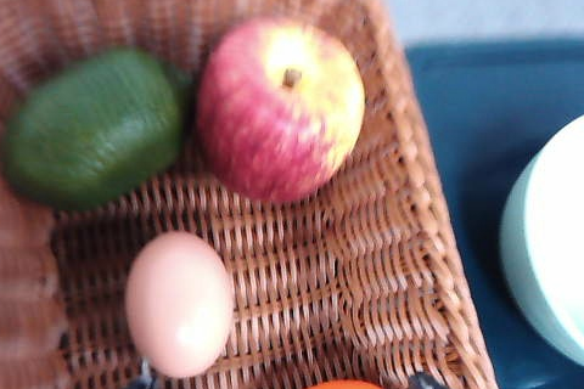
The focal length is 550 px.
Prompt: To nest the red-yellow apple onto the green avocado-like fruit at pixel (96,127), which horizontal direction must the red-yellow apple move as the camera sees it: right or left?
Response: left

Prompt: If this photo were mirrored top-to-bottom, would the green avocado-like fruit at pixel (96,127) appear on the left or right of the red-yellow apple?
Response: left

